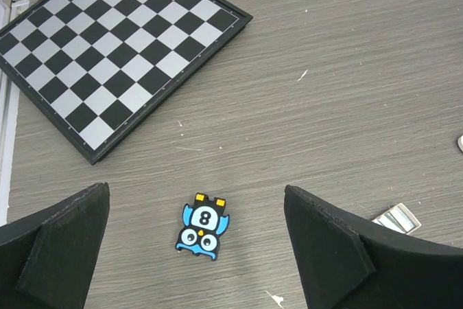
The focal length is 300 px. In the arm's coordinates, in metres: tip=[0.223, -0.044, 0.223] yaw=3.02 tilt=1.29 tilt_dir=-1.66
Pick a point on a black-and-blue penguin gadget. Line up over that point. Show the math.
Black-and-blue penguin gadget: pixel (206, 221)
Spot straight below the gripper: (216, 242)
Offset right in the picture ≈ -0.011 m
Offset up in the picture ≈ 0.023 m
Picture right, in the arm's axes = (cos(yaw), sin(yaw)) = (cos(3.02), sin(3.02)) = (-0.993, 0.121)
Picture up, in the arm's axes = (-sin(yaw), cos(yaw)) = (-0.121, -0.993)
Move = offset right × picture right + offset up × picture up = -0.011 × (-0.993, 0.121) + 0.023 × (-0.121, -0.993) = (0.008, -0.024) m
New position = tip + move = (0.223, -0.044) + (0.008, -0.024) = (0.231, -0.068) m
Length of the move = √(0.008² + (-0.024)²) = 0.025 m
Lined up before moving (within 0.02 m)? 0.025 ≥ 0.02, so no
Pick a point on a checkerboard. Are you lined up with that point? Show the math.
Checkerboard: pixel (101, 49)
Spot straight below the gripper: (216, 242)
Offset right in the picture ≈ -0.168 m
Offset up in the picture ≈ 0.280 m
Picture right, in the arm's axes = (cos(yaw), sin(yaw)) = (cos(3.02), sin(3.02)) = (-0.993, 0.121)
Picture up, in the arm's axes = (-sin(yaw), cos(yaw)) = (-0.121, -0.993)
Move = offset right × picture right + offset up × picture up = -0.168 × (-0.993, 0.121) + 0.280 × (-0.121, -0.993) = (0.133, -0.298) m
New position = tip + move = (0.223, -0.044) + (0.133, -0.298) = (0.356, -0.342) m
Length of the move = √(0.133² + (-0.298)²) = 0.326 m
Lined up (within 0.02 m)? 0.326 ≥ 0.02, so no
